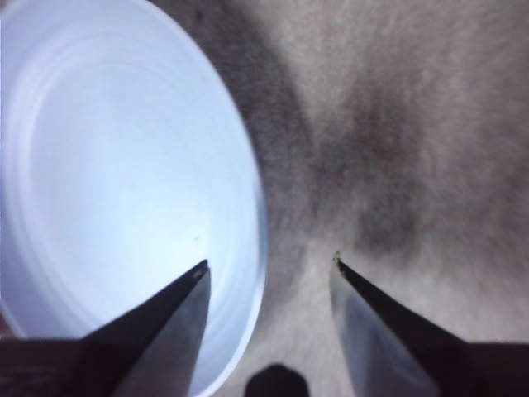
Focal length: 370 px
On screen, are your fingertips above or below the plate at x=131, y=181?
The fingertips appear below the plate at x=131, y=181 in the photo.
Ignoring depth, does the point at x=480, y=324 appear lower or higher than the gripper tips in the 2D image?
The point at x=480, y=324 is lower in the 2D image.
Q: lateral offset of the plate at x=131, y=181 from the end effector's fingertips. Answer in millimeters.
About 67mm to the left, I think.
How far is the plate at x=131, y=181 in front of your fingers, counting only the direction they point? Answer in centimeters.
I'd say 5.5cm.
